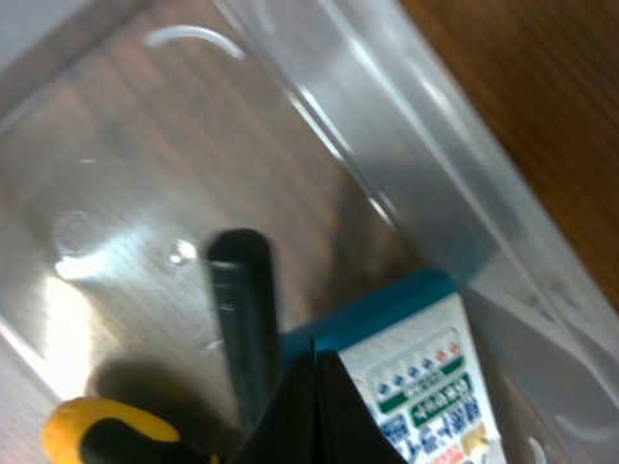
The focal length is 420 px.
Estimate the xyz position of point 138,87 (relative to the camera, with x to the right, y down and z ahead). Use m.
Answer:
(-0.071, -0.060, 0.174)

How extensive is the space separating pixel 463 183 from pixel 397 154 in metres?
0.03

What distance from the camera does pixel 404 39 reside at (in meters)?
0.17

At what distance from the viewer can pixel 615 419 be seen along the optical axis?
0.20 metres

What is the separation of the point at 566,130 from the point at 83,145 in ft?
0.68

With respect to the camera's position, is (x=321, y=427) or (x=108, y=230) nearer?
(x=321, y=427)

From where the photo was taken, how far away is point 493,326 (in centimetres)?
18.9

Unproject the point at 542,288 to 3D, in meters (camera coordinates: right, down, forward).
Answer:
(0.106, 0.025, 0.188)

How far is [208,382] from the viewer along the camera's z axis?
0.19m

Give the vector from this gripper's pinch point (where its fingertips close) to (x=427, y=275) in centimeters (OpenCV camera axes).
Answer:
(4.6, -1.7, 7.2)

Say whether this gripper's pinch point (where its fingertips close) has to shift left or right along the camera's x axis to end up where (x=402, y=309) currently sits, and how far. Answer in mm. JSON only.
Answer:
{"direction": "right", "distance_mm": 34}

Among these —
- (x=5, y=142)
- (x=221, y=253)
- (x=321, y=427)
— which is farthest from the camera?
(x=5, y=142)

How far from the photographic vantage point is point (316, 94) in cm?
17.6

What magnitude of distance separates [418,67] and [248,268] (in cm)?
12.6

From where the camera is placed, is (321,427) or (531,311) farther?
(531,311)

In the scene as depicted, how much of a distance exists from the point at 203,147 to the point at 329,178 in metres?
0.06

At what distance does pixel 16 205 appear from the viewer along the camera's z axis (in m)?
0.18

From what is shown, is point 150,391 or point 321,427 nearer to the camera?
point 321,427

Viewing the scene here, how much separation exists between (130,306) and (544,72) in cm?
20.6

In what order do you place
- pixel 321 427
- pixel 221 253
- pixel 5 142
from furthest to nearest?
pixel 5 142 > pixel 221 253 > pixel 321 427

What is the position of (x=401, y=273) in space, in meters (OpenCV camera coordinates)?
(0.041, 0.018, 0.185)

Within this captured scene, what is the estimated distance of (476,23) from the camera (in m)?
0.18

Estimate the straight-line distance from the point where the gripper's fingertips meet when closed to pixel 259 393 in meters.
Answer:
0.03

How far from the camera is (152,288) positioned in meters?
0.18

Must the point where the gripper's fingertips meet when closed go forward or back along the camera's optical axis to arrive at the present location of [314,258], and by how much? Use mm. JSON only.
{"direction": "forward", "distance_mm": 87}

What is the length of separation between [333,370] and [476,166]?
133 mm

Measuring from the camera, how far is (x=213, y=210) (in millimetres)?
179
